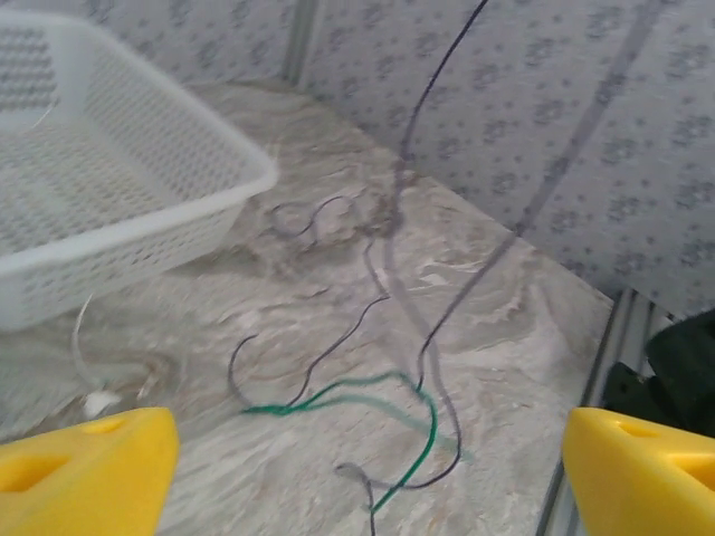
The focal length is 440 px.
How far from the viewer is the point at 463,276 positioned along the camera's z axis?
1.824 feet

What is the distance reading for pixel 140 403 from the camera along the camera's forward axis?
308 mm

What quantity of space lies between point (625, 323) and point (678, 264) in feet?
0.442

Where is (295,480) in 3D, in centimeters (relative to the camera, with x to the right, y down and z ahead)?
(-4.7, 14.8, 30.5)

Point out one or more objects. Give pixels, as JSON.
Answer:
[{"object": "green cable", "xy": [286, 408]}, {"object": "dark cable", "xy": [410, 134]}]

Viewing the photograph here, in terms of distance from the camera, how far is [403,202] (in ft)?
2.109

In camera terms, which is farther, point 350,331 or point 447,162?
point 447,162

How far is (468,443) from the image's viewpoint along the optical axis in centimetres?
37.5

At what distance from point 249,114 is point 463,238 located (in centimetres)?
38.2

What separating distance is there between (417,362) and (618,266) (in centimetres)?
44.7

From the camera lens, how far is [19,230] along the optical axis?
37.1 cm

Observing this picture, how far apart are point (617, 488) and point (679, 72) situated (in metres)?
0.669

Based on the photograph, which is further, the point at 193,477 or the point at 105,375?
the point at 105,375

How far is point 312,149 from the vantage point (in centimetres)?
67.0

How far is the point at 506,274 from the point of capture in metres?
0.592

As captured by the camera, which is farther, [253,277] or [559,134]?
[559,134]

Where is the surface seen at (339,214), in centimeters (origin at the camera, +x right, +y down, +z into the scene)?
(-3.0, -6.9, 56.2)

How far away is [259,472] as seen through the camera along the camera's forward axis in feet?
0.987
